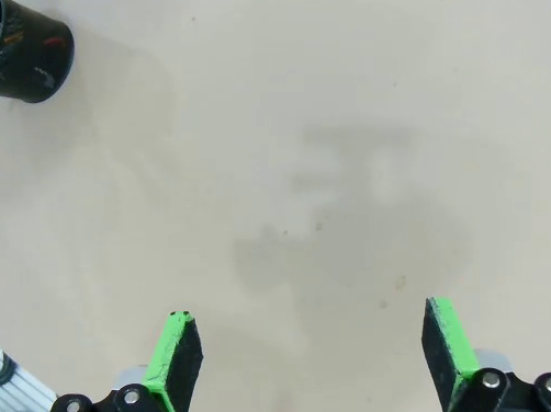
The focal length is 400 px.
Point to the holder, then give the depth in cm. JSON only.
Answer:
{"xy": [13, 34], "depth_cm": 22.6}

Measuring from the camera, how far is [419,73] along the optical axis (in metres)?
0.28

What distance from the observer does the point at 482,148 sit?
0.908 ft

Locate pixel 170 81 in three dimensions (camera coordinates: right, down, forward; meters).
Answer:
(-0.083, -0.098, 0.298)

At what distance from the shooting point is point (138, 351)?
325 mm

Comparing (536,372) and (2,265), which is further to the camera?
(2,265)

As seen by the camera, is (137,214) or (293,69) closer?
(293,69)

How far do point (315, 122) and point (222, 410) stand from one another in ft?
0.85

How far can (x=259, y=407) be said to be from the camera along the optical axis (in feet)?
1.04

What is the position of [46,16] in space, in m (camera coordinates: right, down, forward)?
(-0.199, -0.163, 0.277)

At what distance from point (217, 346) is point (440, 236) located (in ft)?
0.66

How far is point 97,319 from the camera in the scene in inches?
12.87

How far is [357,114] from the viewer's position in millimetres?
285

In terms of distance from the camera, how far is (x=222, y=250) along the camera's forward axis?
12.08 inches

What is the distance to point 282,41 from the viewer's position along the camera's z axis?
11.24 inches

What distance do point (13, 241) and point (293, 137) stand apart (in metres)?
0.28

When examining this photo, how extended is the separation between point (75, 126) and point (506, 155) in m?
0.36

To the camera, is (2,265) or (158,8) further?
(2,265)
